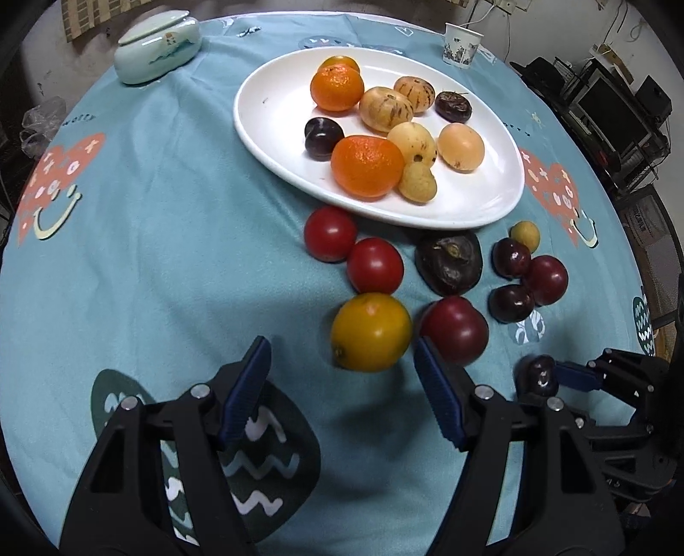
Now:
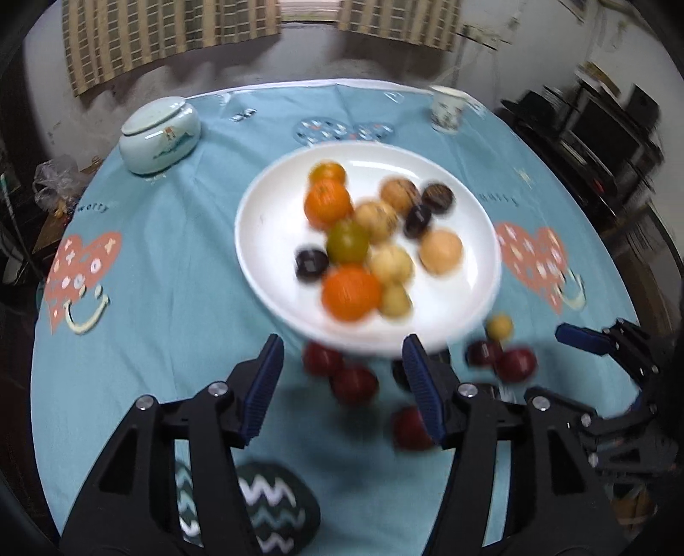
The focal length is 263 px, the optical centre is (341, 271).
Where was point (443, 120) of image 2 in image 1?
[455, 54]
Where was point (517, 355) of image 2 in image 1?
[547, 260]
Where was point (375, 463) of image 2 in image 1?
[395, 381]
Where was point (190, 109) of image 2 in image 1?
[193, 21]
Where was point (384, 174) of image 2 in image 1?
[398, 76]
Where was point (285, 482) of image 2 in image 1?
[272, 412]
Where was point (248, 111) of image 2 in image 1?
[253, 29]
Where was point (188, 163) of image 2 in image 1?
[185, 69]
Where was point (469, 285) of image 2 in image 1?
[492, 184]
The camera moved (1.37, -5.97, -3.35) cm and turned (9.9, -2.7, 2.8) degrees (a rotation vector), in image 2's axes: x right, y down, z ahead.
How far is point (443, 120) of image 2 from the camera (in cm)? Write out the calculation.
Same point in image 1: (455, 54)
Lens distortion: too large to triangulate
Depth by eye: about 39.6 cm
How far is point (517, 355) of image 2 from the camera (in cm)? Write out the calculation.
Same point in image 1: (547, 260)
Lens distortion: too large to triangulate
Depth by eye: about 17.8 cm
